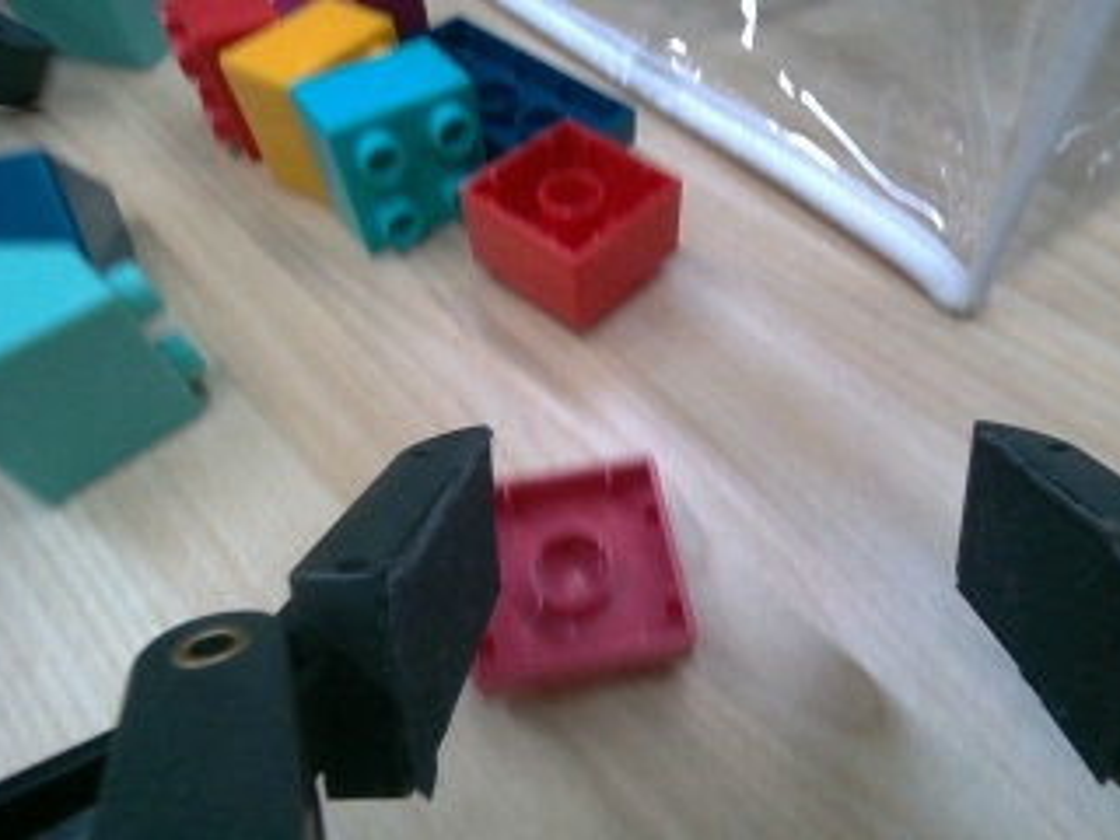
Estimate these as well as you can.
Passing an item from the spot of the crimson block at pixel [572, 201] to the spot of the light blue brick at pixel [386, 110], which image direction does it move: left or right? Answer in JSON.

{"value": "left"}

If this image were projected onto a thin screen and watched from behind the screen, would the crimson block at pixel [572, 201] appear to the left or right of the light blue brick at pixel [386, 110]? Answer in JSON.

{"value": "left"}

